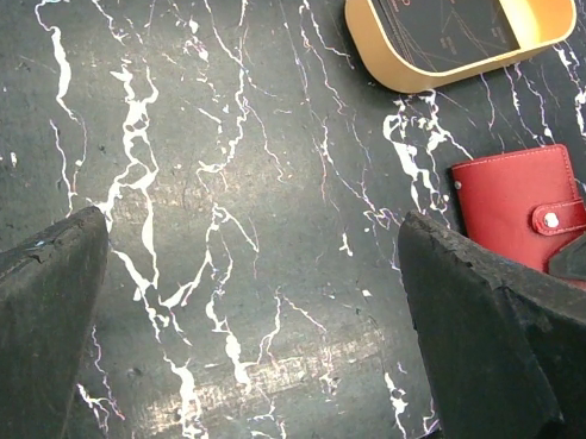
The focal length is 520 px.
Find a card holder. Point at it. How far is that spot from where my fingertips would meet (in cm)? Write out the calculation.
Where the fingertips would meet: pixel (251, 219), depth ≈ 14.9 cm
Card holder: pixel (516, 188), depth ≈ 36.9 cm
Forward = object depth - fingertip depth = 36.9 - 14.9 = 22.0 cm
Right of the fingertips ≈ 18.7 cm
Down from the fingertips ≈ 0.4 cm
Straight-line distance = sqrt(forward^2 + right^2 + down^2) = sqrt(22.0^2 + 18.7^2 + 0.4^2) = 28.9 cm
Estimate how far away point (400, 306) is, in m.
0.352
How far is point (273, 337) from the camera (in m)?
0.322
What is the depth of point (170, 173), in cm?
33.0
